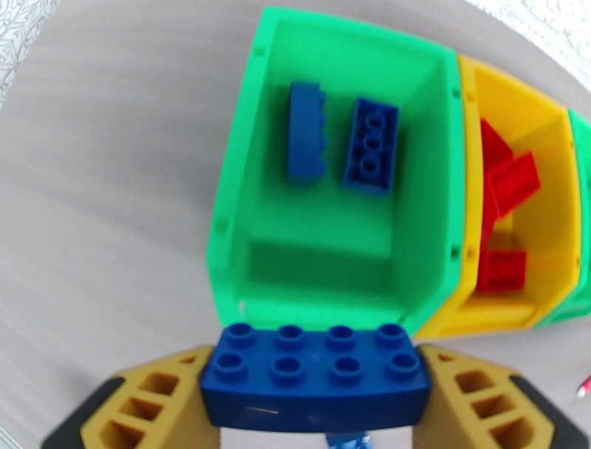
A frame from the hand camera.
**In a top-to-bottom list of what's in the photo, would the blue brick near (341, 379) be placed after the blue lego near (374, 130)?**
Yes.

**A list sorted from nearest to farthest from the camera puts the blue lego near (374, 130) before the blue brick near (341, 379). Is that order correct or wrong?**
Wrong.

